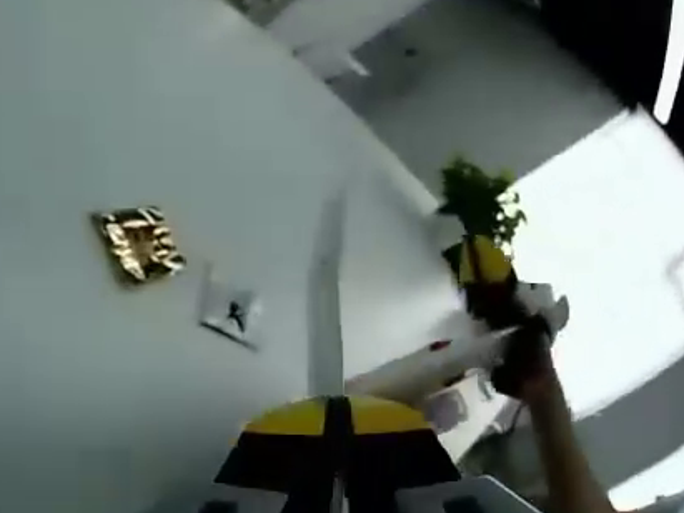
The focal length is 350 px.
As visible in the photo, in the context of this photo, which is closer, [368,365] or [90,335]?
[90,335]

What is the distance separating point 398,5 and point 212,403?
2994 millimetres

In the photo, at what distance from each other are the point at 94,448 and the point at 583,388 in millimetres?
2537

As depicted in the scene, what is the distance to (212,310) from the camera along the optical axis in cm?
25.6

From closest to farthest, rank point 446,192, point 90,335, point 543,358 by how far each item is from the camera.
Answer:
point 90,335 < point 543,358 < point 446,192

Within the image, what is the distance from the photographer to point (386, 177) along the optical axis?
43.34 inches

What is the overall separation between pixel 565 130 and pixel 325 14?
201.7 cm

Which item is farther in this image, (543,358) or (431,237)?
(431,237)

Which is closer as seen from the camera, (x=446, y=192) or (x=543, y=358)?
(x=543, y=358)

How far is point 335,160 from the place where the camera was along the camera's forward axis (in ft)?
2.402

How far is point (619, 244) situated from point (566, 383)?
1.000 meters

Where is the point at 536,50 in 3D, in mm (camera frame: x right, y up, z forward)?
(1673, 1708, 2271)

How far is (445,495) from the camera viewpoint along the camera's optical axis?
0.204 feet

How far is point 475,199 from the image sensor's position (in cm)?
104.7

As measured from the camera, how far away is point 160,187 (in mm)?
273

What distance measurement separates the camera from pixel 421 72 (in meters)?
2.770

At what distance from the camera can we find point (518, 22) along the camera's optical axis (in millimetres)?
2359

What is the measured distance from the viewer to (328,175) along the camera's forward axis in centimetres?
64.6

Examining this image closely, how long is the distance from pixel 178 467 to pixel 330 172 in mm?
583

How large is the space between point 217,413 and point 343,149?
0.743m

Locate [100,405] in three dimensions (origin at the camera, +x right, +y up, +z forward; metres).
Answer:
(-0.130, -0.083, 0.146)

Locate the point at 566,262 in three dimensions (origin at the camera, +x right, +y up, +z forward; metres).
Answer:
(1.528, -0.051, 2.046)

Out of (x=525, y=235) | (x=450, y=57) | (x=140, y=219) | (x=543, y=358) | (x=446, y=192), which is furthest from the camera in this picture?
(x=450, y=57)
